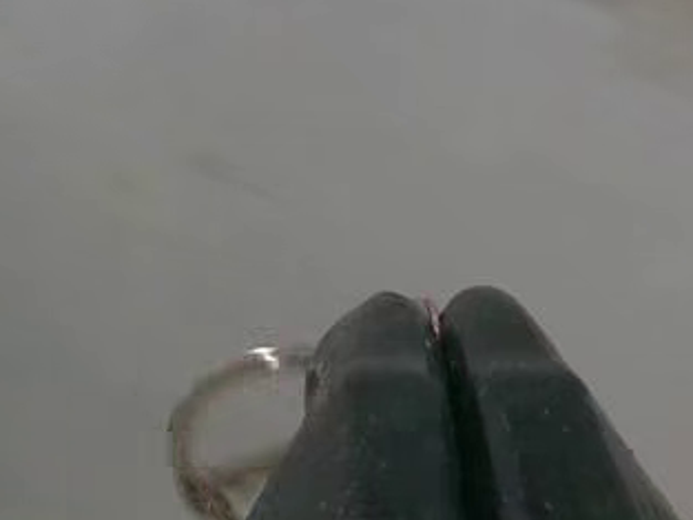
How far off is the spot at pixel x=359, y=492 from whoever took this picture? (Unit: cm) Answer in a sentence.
The spot at pixel x=359, y=492 is at a depth of 6.3 cm.
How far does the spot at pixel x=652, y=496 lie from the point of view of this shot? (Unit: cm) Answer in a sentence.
The spot at pixel x=652, y=496 is at a depth of 6.8 cm.
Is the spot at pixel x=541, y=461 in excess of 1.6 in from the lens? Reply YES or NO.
YES.
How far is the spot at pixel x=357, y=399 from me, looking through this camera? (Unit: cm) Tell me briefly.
The spot at pixel x=357, y=399 sits 7.2 cm from the camera.
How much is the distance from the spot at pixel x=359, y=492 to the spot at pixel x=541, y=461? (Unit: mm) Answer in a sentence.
As the crow flies, the spot at pixel x=359, y=492 to the spot at pixel x=541, y=461 is 14 mm.
